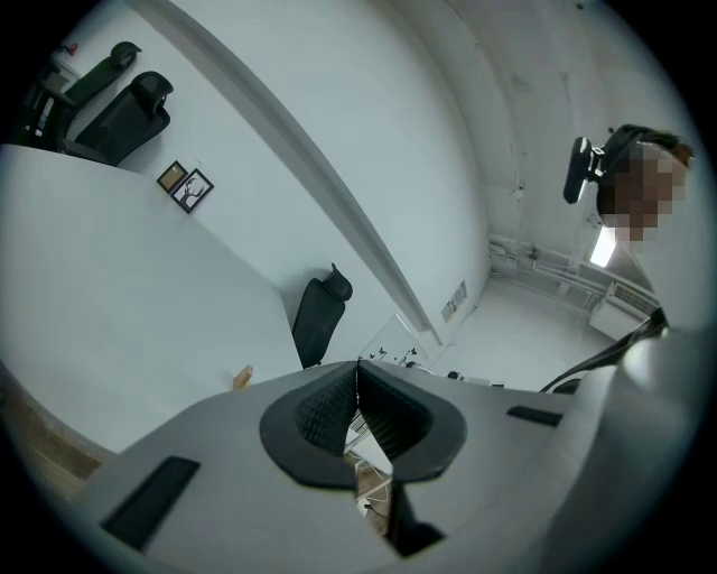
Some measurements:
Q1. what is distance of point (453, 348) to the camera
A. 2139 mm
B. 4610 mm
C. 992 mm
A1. A.

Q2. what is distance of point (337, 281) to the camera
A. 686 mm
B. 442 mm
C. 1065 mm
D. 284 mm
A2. C.

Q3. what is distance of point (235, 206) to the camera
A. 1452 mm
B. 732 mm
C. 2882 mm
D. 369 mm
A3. B.

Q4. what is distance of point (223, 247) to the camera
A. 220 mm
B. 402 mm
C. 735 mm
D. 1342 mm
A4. C.

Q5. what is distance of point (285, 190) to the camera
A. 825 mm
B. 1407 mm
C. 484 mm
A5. A.

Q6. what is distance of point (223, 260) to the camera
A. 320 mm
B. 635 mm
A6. B.

